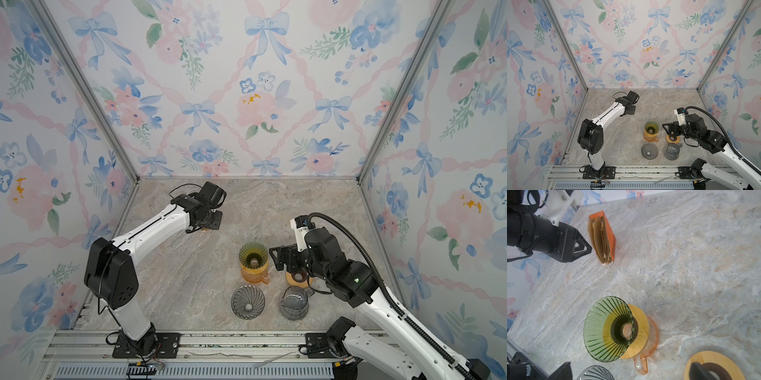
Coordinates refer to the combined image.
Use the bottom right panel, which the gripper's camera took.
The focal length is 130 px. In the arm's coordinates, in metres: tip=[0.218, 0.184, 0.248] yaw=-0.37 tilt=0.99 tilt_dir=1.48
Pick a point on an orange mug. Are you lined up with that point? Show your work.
Orange mug: pixel (654, 338)
Going straight down, the gripper lands at: (670, 365)
Offset right in the image ~ -0.029 m
Offset up in the image ~ 0.054 m
Image right, in the arm's axes = (cos(yaw), sin(yaw)) = (cos(-0.37), sin(-0.37)) = (0.932, -0.362)
Image up, in the arm's axes = (-sin(yaw), cos(yaw)) = (0.362, 0.932)
Move = offset right * image right + offset up * image up = -0.029 * (0.932, -0.362) + 0.054 * (0.362, 0.932) = (-0.007, 0.061) m
Target = tip + move = (0.218, 0.184) + (-0.007, 0.061) = (0.211, 0.245) m
Length of the move = sqrt((-0.007)**2 + 0.061**2) = 0.061 m
Lined up (within 0.02 m)? 0.061 >= 0.02, so no
